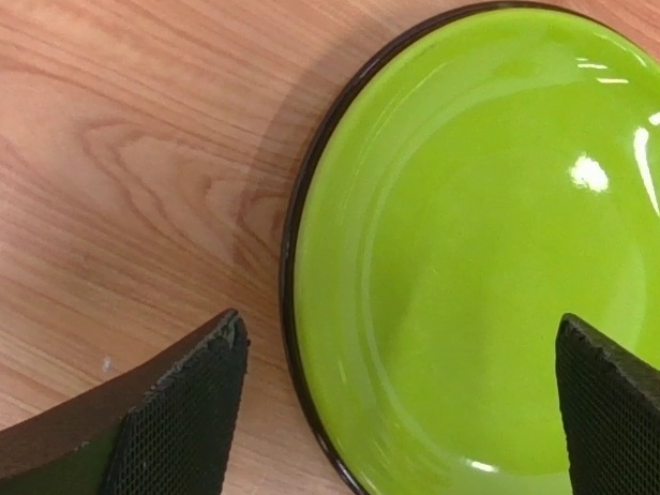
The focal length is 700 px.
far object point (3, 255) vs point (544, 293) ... point (544, 293)
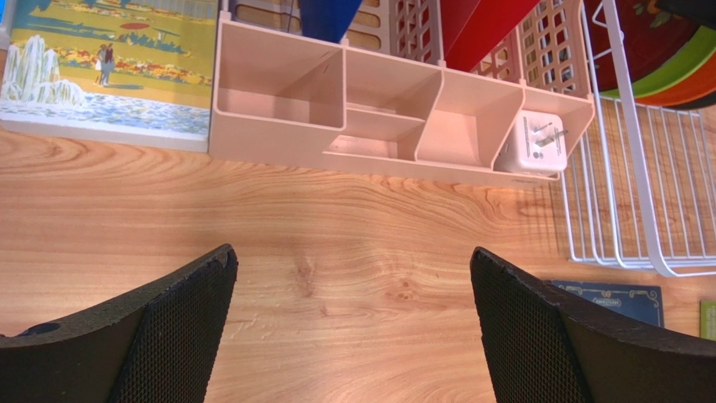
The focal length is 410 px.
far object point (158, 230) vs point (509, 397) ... point (158, 230)
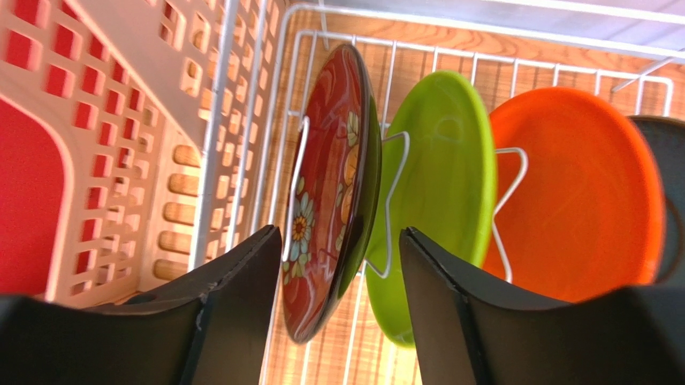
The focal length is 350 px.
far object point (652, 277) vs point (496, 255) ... point (496, 255)
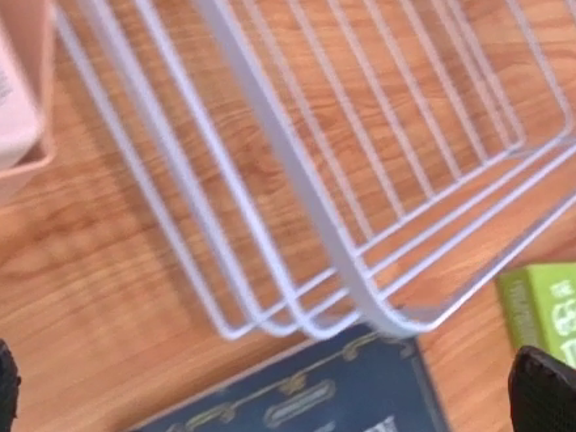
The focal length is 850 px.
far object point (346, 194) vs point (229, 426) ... point (346, 194)
